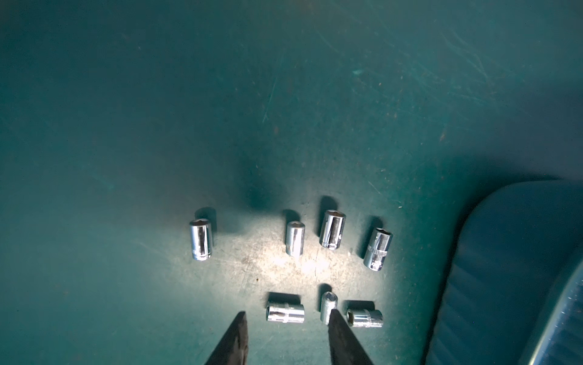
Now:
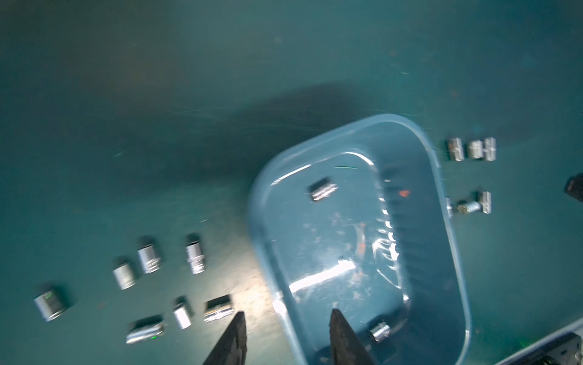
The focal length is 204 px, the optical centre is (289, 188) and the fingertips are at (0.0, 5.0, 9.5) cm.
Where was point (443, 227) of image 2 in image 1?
out of view
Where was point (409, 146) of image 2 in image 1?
out of view
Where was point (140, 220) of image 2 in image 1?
[337, 176]
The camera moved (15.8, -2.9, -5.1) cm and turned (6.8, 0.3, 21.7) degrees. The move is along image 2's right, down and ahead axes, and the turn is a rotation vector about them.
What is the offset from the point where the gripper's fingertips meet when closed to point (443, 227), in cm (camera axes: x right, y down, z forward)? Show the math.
In image 1: out of view, so can't triangulate
Depth ~ 17.8 cm
Right of the camera ~ 13.5 cm
Down from the camera ~ 3.1 cm
From the fingertips = (right, down, depth) - fingertips = (13.5, 3.1, 17.8) - (0.0, 5.0, 9.5) = (13.5, -1.9, 8.3) cm
Would closing now pinch that exact spot? no
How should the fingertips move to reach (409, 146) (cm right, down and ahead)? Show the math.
In image 1: out of view, so can't triangulate
Depth ~ 17.0 cm
Right of the camera = (x - centre x) * depth / focal length = (409 - 289) * 17.0 / 204 = 10.0 cm
Down from the camera = (y - centre y) * depth / focal length = (146 - 188) * 17.0 / 204 = -3.5 cm
From the fingertips = (right, down, depth) - fingertips = (10.0, -3.5, 17.0) - (0.0, 5.0, 9.5) = (10.0, -8.5, 7.5) cm
Would closing now pinch that exact spot? no
